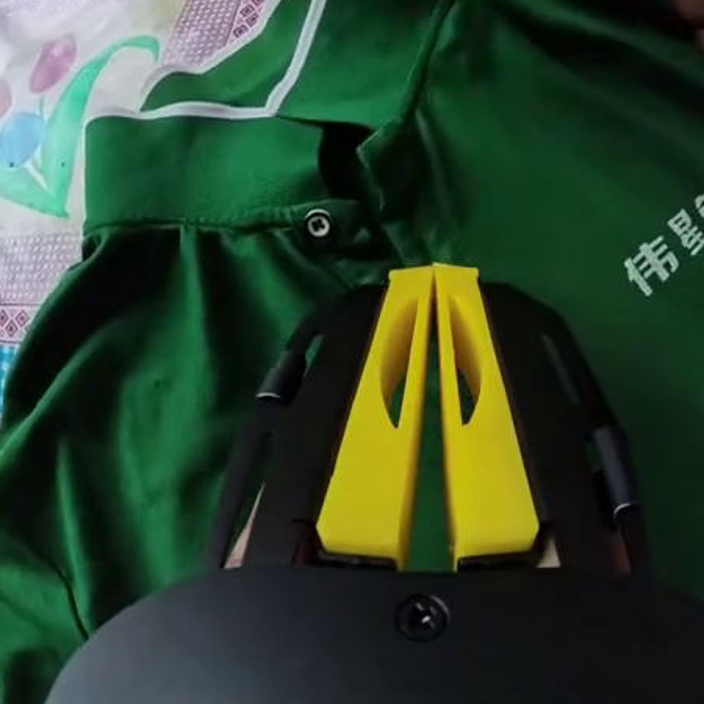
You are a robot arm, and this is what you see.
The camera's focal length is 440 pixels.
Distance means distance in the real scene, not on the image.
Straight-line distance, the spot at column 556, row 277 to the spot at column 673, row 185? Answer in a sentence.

Between the spot at column 556, row 277 and the spot at column 673, row 185, the distance is 10.0 centimetres.

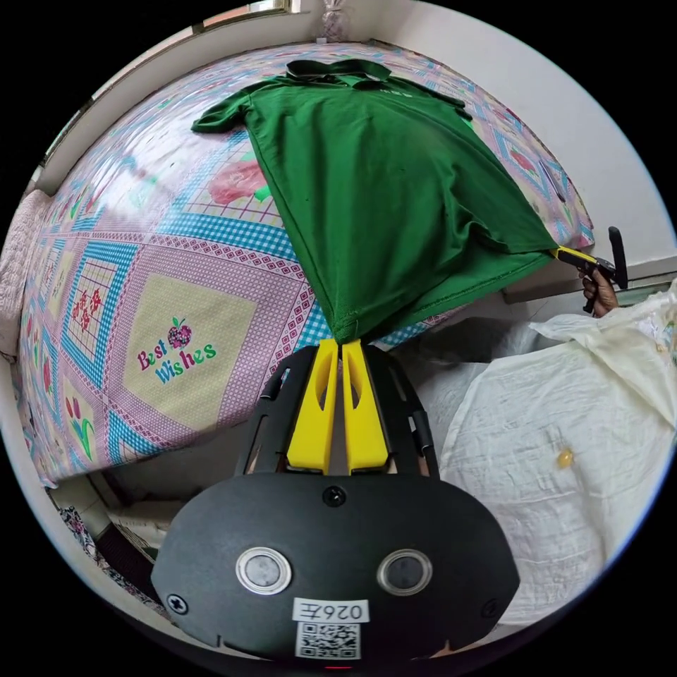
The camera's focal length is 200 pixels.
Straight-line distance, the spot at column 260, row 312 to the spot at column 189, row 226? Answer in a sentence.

Between the spot at column 260, row 312 and the spot at column 189, row 226, the distance is 18.3 centimetres.

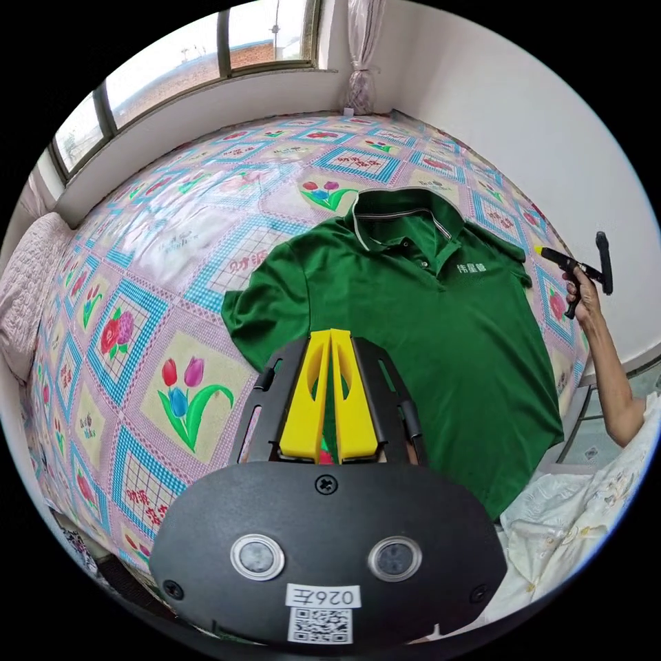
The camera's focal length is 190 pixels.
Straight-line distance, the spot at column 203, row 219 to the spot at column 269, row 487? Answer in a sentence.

Between the spot at column 203, row 219 and the spot at column 269, row 487, the distance is 63.0 centimetres.

